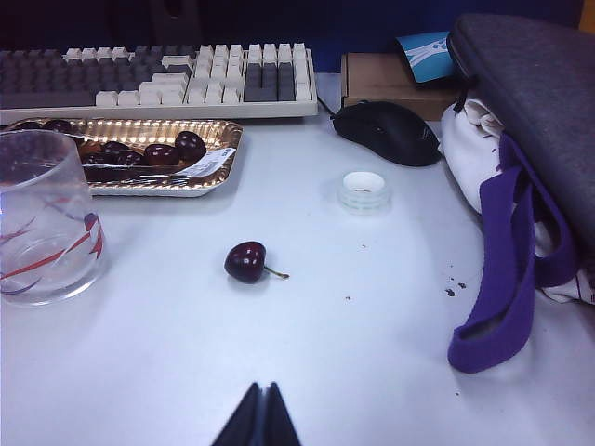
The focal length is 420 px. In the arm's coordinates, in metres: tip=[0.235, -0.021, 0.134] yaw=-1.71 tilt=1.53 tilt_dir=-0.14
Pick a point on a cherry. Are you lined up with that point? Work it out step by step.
Cherry: pixel (246, 262)
Spot straight below the gripper: below the picture
Error right in the picture ≈ -0.034 m
Error up in the picture ≈ 0.158 m
Picture right, in the arm's axes = (cos(yaw), sin(yaw)) = (cos(-1.71), sin(-1.71)) = (-0.139, -0.990)
Picture up, in the arm's axes = (-sin(yaw), cos(yaw)) = (0.990, -0.139)
Move = error right × picture right + error up × picture up = -0.034 × (-0.139, -0.990) + 0.158 × (0.990, -0.139) = (0.161, 0.012) m
Target = tip + move = (0.235, -0.021) + (0.161, 0.012) = (0.396, -0.009) m
Length of the move = √(0.161² + 0.012²) = 0.161 m
Lined up (within 0.02 m)? 0.161 ≥ 0.02, so no
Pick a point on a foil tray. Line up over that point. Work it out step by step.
Foil tray: pixel (209, 171)
Spot straight below the gripper: below the picture
Error right in the picture ≈ -0.081 m
Error up in the picture ≈ 0.270 m
Picture right, in the arm's axes = (cos(yaw), sin(yaw)) = (cos(-1.71), sin(-1.71)) = (-0.139, -0.990)
Picture up, in the arm's axes = (-sin(yaw), cos(yaw)) = (0.990, -0.139)
Move = error right × picture right + error up × picture up = -0.081 × (-0.139, -0.990) + 0.270 × (0.990, -0.139) = (0.279, 0.043) m
Target = tip + move = (0.235, -0.021) + (0.279, 0.043) = (0.514, 0.022) m
Length of the move = √(0.279² + 0.043²) = 0.282 m
Lined up already (within 0.02 m)? 0.282 ≥ 0.02, so no
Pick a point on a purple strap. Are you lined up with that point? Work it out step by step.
Purple strap: pixel (507, 279)
Spot straight below the gripper: below the picture
Error right in the picture ≈ 0.126 m
Error up in the picture ≈ 0.136 m
Picture right, in the arm's axes = (cos(yaw), sin(yaw)) = (cos(-1.71), sin(-1.71)) = (-0.139, -0.990)
Picture up, in the arm's axes = (-sin(yaw), cos(yaw)) = (0.990, -0.139)
Move = error right × picture right + error up × picture up = 0.126 × (-0.139, -0.990) + 0.136 × (0.990, -0.139) = (0.117, -0.144) m
Target = tip + move = (0.235, -0.021) + (0.117, -0.144) = (0.352, -0.165) m
Length of the move = √(0.117² + (-0.144)²) = 0.186 m
Lined up (within 0.02 m)? 0.186 ≥ 0.02, so no
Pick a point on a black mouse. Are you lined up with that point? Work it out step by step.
Black mouse: pixel (390, 132)
Spot straight below the gripper: below the picture
Error right in the picture ≈ 0.087 m
Error up in the picture ≈ 0.344 m
Picture right, in the arm's axes = (cos(yaw), sin(yaw)) = (cos(-1.71), sin(-1.71)) = (-0.139, -0.990)
Picture up, in the arm's axes = (-sin(yaw), cos(yaw)) = (0.990, -0.139)
Move = error right × picture right + error up × picture up = 0.087 × (-0.139, -0.990) + 0.344 × (0.990, -0.139) = (0.328, -0.134) m
Target = tip + move = (0.235, -0.021) + (0.328, -0.134) = (0.563, -0.155) m
Length of the move = √(0.328² + (-0.134)²) = 0.354 m
Lined up (within 0.02 m)? 0.354 ≥ 0.02, so no
